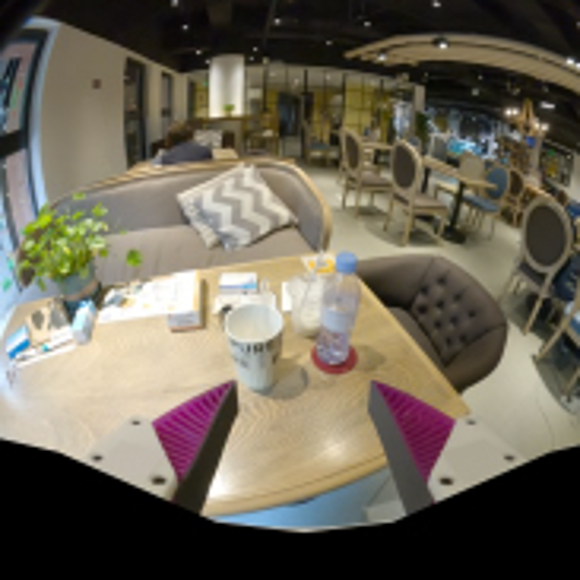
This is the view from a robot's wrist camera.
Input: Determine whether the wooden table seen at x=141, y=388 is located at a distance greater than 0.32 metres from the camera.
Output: Yes
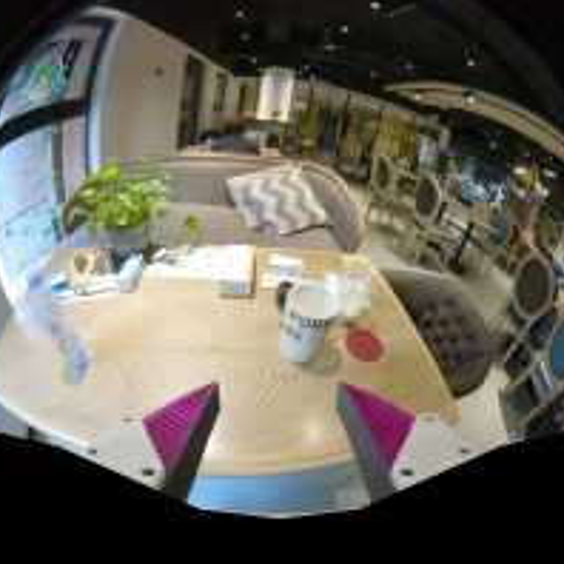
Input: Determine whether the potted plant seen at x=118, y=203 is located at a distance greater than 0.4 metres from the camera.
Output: Yes
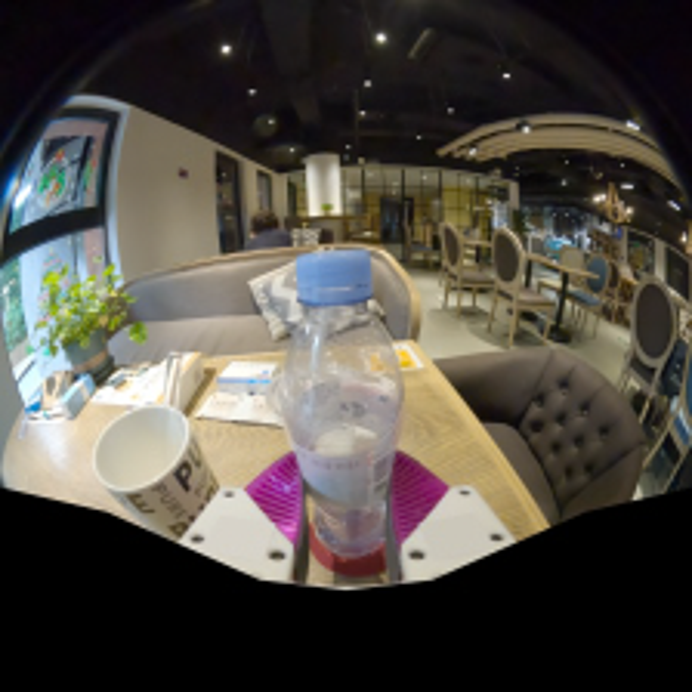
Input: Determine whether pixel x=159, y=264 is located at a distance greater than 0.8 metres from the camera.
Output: Yes
